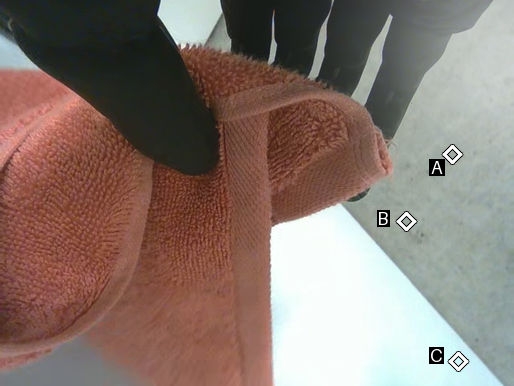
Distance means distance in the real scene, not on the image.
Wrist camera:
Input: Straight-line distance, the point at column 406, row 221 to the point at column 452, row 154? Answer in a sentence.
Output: Taking depth into account, the point at column 406, row 221 and the point at column 452, row 154 are 0.148 metres apart.
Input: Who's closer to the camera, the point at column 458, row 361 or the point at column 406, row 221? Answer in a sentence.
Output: Comparing the point at column 458, row 361 and the point at column 406, row 221, the smaller distance from the camera belongs to the point at column 458, row 361.
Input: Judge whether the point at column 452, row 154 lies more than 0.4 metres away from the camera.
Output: yes
